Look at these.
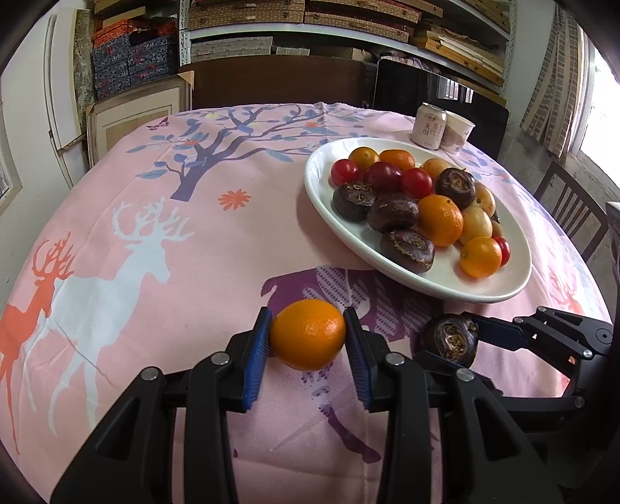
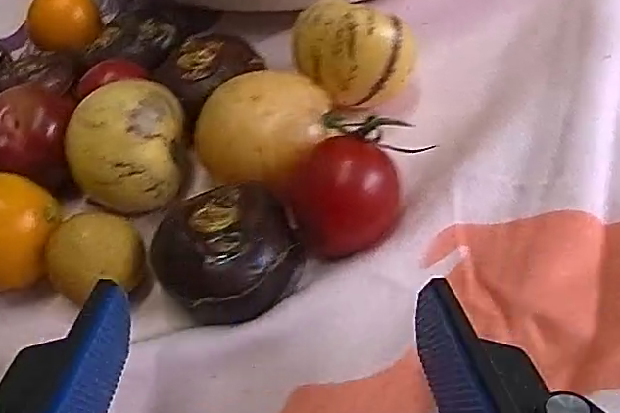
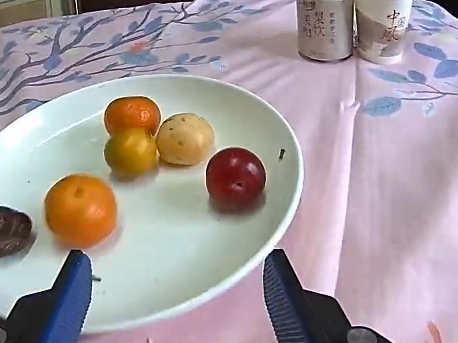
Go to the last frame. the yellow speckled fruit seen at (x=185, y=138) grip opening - 4.4 centimeters.
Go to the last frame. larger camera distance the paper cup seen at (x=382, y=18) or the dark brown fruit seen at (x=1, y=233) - The paper cup.
